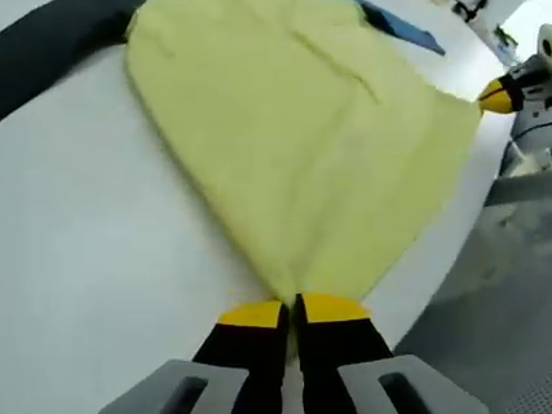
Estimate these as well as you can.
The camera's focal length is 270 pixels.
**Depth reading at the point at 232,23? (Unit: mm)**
204

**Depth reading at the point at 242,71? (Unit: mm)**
181

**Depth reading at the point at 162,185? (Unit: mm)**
139

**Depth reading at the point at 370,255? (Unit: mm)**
163

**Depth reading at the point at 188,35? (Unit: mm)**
178

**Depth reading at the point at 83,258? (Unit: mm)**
109

